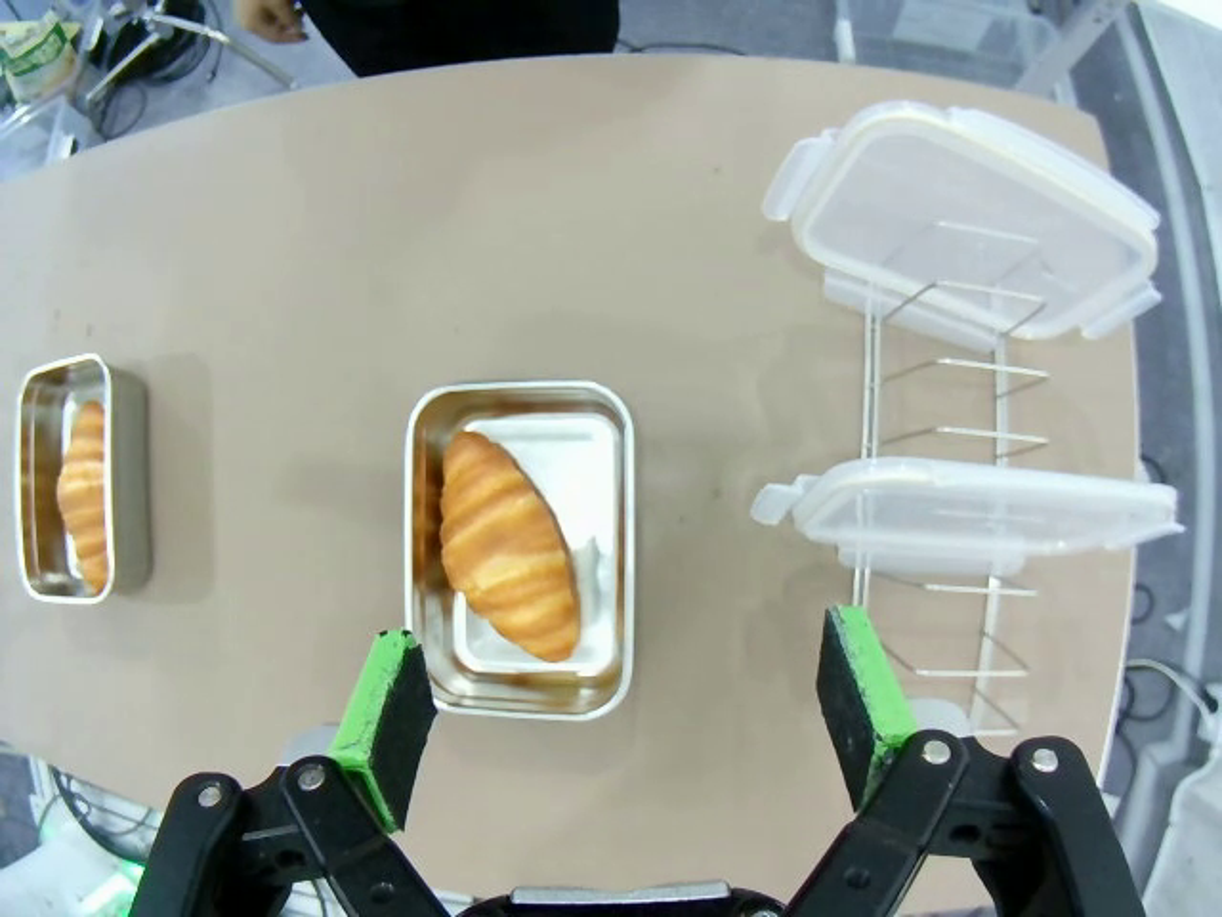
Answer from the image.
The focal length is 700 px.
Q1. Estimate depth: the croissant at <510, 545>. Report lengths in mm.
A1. 382

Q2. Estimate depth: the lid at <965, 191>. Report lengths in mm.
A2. 283

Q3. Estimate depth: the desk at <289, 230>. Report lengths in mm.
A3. 449

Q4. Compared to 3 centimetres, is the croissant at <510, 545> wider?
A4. Yes

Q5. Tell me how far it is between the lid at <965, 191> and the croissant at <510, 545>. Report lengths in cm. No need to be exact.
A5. 30

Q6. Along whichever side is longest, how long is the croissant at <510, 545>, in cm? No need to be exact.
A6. 13

